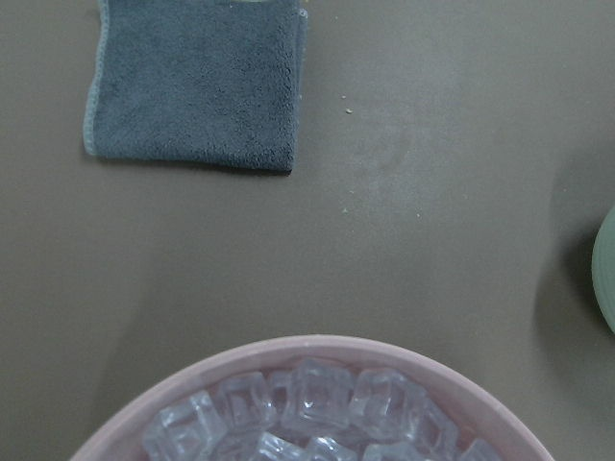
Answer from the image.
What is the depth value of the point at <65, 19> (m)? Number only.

0.286

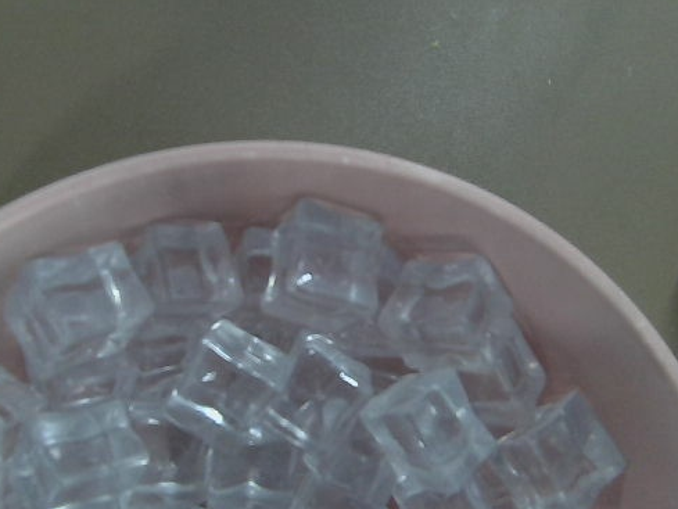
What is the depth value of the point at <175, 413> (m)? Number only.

0.153

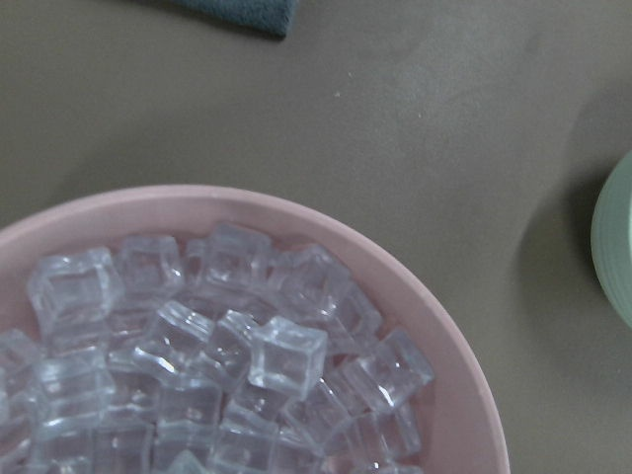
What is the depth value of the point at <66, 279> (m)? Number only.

0.154

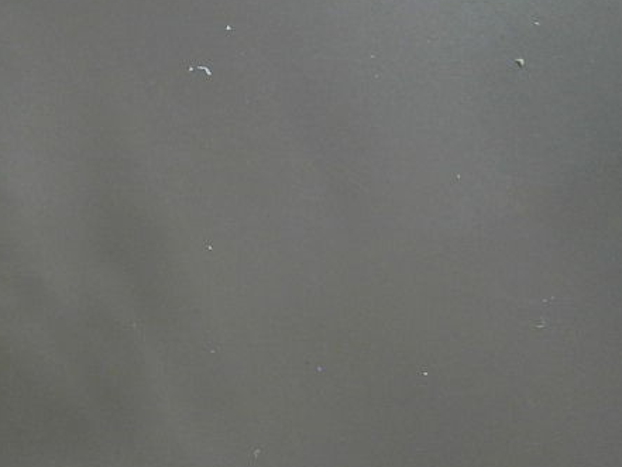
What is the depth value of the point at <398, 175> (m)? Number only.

0.324

